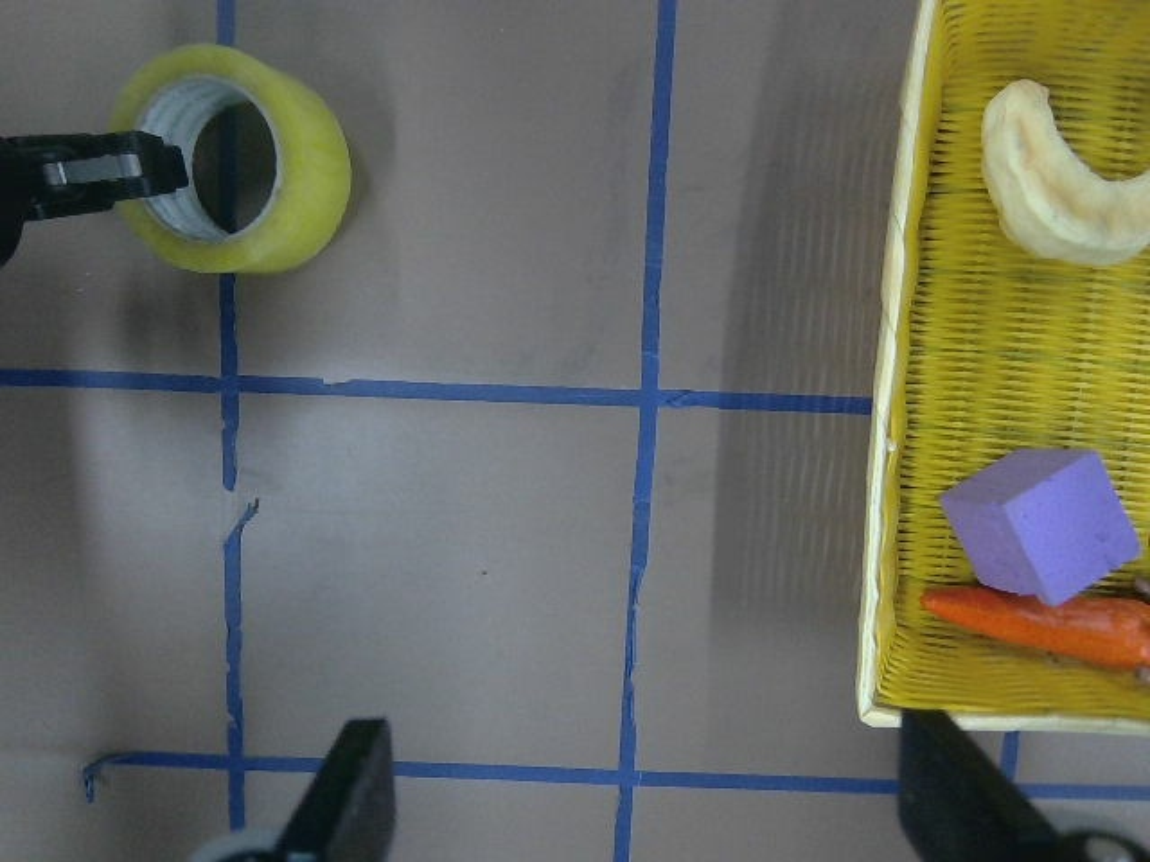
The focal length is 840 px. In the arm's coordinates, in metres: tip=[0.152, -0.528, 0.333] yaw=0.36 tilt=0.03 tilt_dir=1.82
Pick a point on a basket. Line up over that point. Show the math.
Basket: pixel (1012, 351)
Where the gripper would land: (602, 488)
Offset right in the image: about 0.234 m
Offset up in the image: about 0.074 m
Image right, in the arm's axes = (cos(yaw), sin(yaw)) = (cos(0.36), sin(0.36)) = (0.936, 0.352)
Image up, in the arm's axes = (-sin(yaw), cos(yaw)) = (-0.352, 0.936)
Move = offset right * image right + offset up * image up = 0.234 * (0.936, 0.352) + 0.074 * (-0.352, 0.936) = (0.193, 0.152) m
Goal = tip + move = (0.152, -0.528) + (0.193, 0.152) = (0.345, -0.376) m
Length of the move = sqrt(0.193^2 + 0.152^2) = 0.246 m
Lined up to begin with (within 0.02 m)? 0.246 >= 0.02, so no
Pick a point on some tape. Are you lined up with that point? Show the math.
Tape: pixel (189, 85)
Where the gripper would land: (602, 488)
Offset right in the image: about -0.202 m
Offset up in the image: about 0.216 m
Image right, in the arm's axes = (cos(yaw), sin(yaw)) = (cos(0.36), sin(0.36)) = (0.936, 0.352)
Image up, in the arm's axes = (-sin(yaw), cos(yaw)) = (-0.352, 0.936)
Move = offset right * image right + offset up * image up = -0.202 * (0.936, 0.352) + 0.216 * (-0.352, 0.936) = (-0.265, 0.131) m
Goal = tip + move = (0.152, -0.528) + (-0.265, 0.131) = (-0.113, -0.397) m
Length of the move = sqrt((-0.265)^2 + 0.131^2) = 0.296 m
Lined up (within 0.02 m)? 0.296 >= 0.02, so no
